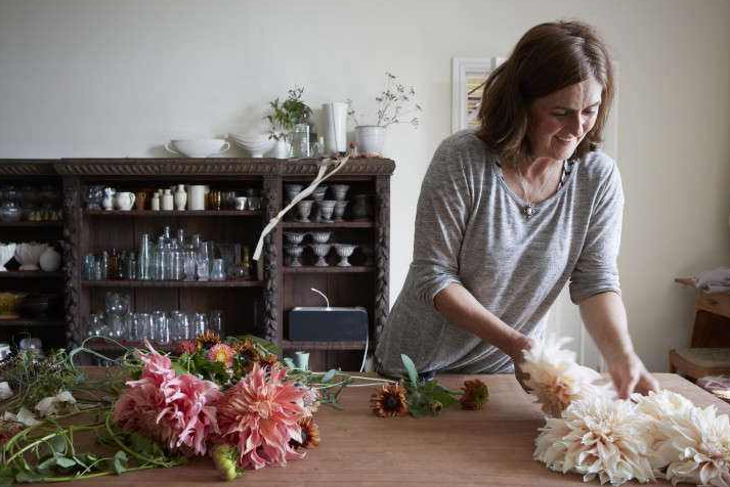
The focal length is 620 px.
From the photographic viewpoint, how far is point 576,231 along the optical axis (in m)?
1.49

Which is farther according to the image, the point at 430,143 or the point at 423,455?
the point at 430,143

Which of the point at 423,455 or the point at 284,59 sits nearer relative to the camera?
the point at 423,455

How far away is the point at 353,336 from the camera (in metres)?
3.57

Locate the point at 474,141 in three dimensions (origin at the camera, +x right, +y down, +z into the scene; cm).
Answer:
(26, -24, 148)

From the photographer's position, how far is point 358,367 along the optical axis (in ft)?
12.8

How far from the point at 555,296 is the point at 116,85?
3.18 m

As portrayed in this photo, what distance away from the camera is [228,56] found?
12.4ft

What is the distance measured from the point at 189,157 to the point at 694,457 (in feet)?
10.4

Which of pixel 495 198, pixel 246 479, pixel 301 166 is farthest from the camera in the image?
pixel 301 166

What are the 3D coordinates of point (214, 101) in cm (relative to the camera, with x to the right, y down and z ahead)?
(-92, -87, 378)

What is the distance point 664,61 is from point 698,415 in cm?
340

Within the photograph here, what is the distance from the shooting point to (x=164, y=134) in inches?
149

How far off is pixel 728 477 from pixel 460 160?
823 millimetres

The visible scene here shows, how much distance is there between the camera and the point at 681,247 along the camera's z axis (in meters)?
3.84

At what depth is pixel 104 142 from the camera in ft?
12.5

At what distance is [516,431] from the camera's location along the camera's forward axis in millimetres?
1146

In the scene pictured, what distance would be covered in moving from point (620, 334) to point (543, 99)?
1.76ft

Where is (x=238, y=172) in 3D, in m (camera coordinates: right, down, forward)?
(-0.71, -0.40, 3.45)

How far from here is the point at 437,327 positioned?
1572 millimetres

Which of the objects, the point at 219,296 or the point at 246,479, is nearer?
the point at 246,479

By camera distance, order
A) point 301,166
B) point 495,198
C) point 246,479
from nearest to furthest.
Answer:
point 246,479, point 495,198, point 301,166

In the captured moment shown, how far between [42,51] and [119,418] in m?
3.51
